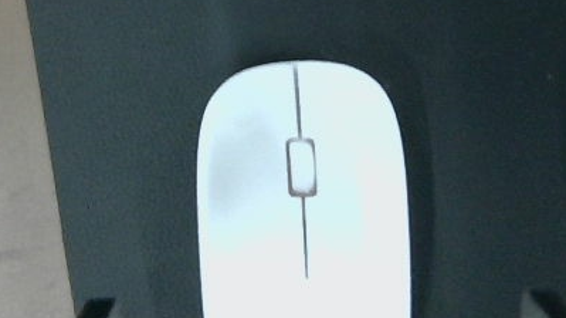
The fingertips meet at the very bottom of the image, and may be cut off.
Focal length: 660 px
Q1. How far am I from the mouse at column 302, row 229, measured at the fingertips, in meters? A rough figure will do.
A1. 0.03

